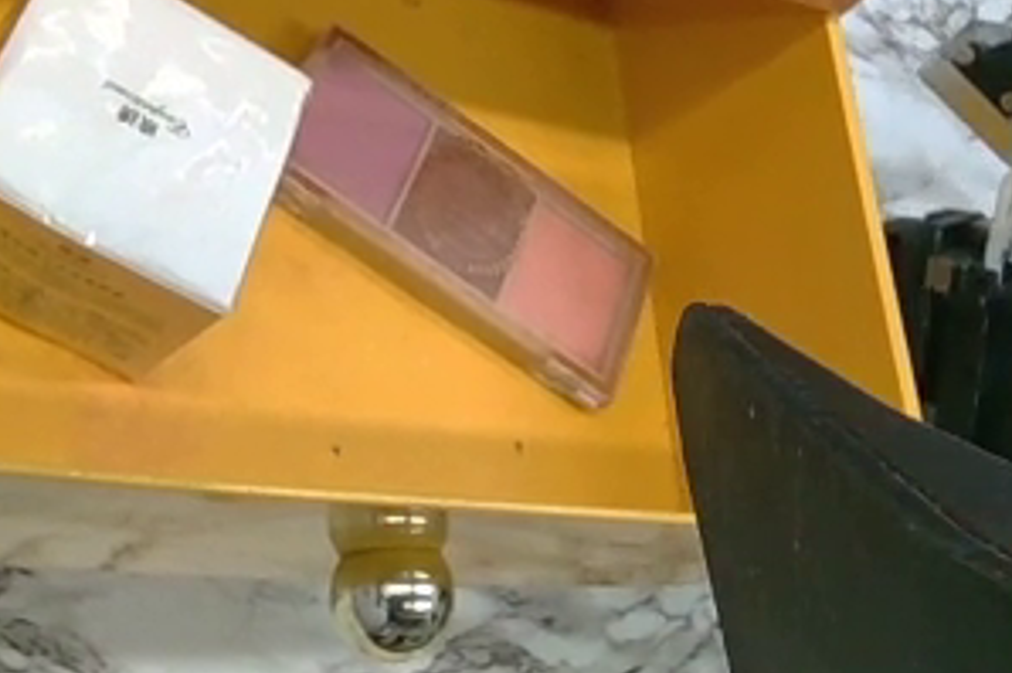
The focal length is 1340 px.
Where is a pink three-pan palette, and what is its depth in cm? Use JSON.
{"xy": [466, 212], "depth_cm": 32.2}
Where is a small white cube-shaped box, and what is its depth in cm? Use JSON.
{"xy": [120, 134], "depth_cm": 24.0}
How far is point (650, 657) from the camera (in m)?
0.43
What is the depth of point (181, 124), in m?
0.25
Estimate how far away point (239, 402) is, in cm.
28.4
